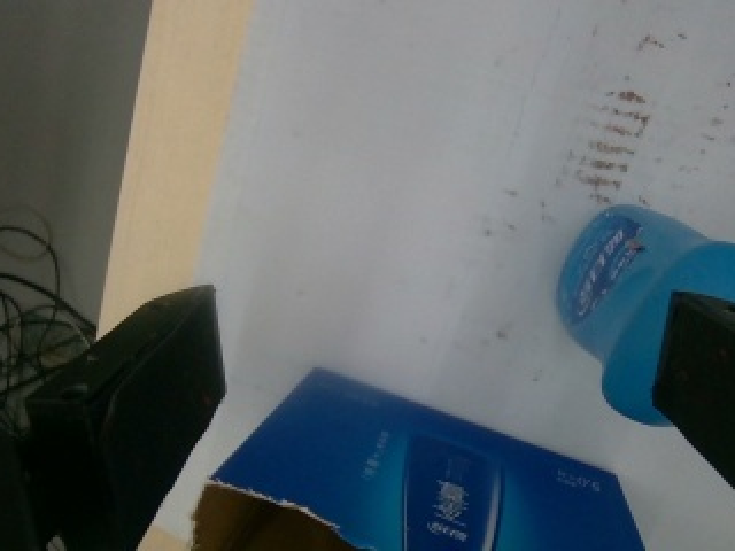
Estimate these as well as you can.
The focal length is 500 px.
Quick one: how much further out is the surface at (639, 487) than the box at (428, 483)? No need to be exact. Around 0.08 metres, I think.
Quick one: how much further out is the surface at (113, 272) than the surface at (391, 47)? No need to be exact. Around 0.10 metres, I think.
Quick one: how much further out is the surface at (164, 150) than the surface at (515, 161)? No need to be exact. Around 0.06 metres, I think.
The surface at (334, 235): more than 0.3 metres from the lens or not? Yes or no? Yes.
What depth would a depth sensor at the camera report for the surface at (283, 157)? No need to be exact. It's 0.37 metres away.
